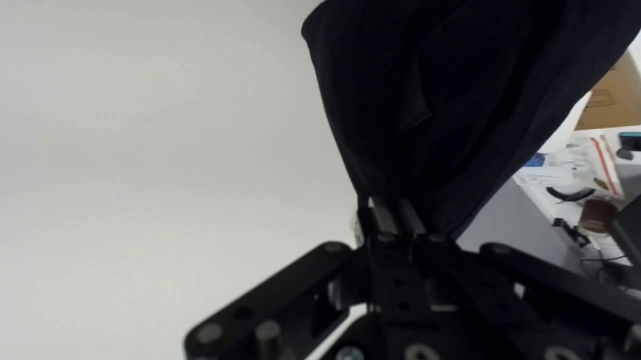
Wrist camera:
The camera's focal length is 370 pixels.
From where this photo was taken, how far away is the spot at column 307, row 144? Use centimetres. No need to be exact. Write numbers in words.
seventy-seven centimetres
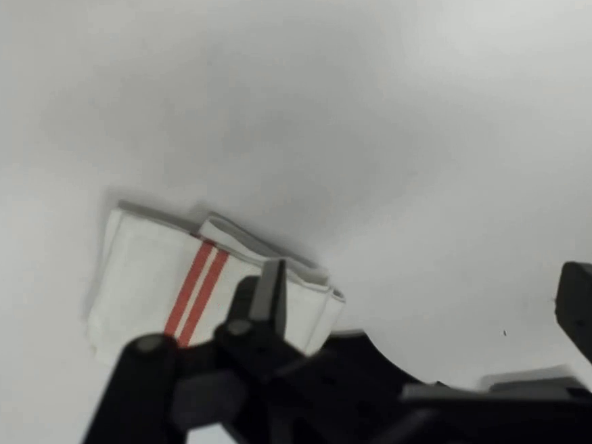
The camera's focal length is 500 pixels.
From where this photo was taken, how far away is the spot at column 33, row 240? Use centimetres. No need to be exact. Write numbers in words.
forty-five centimetres
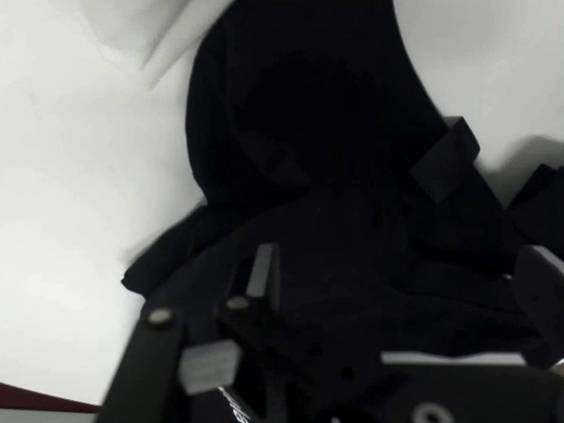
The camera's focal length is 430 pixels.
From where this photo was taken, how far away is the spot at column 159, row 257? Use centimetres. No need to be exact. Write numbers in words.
twenty-eight centimetres
